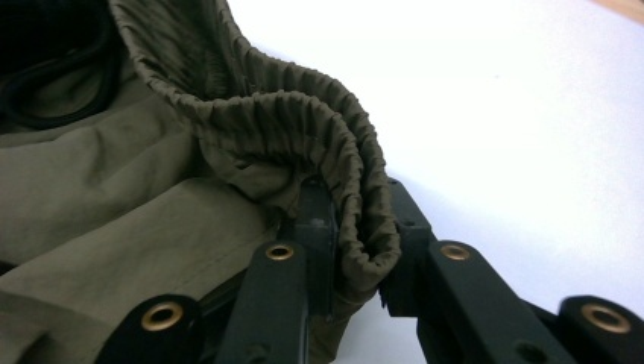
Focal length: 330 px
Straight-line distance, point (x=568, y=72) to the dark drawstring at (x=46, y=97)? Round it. 30 cm
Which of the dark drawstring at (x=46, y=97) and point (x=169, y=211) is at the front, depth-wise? point (x=169, y=211)
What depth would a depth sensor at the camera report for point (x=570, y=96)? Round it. 21 cm
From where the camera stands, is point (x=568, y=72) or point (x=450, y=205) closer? point (x=450, y=205)
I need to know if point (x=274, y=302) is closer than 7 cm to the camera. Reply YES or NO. YES
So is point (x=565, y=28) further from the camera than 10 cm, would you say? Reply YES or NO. YES
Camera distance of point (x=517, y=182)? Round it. 17 cm
